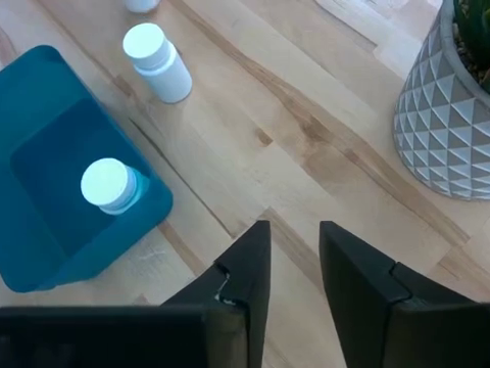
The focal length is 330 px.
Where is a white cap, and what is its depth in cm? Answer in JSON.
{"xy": [145, 44], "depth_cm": 27.4}
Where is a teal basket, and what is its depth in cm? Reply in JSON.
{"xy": [32, 129], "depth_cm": 33.4}
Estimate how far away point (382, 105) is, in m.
0.310
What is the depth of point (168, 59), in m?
0.288
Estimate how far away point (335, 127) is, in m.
0.308
